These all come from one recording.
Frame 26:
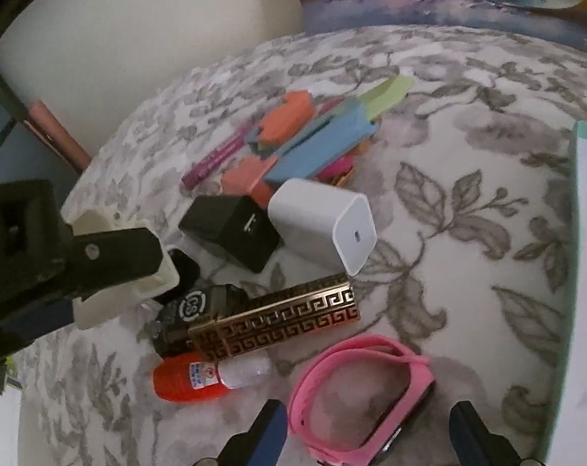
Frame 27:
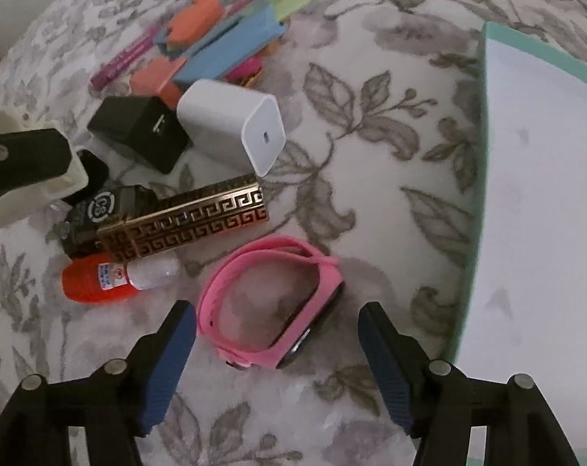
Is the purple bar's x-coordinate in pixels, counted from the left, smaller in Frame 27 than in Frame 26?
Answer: Yes
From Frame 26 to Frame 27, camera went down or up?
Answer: Down
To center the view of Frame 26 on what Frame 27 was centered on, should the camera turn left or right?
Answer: Right
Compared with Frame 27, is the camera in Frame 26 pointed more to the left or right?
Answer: Left
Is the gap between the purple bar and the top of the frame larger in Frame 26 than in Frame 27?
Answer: Yes
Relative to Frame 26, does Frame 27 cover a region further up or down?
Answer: Down
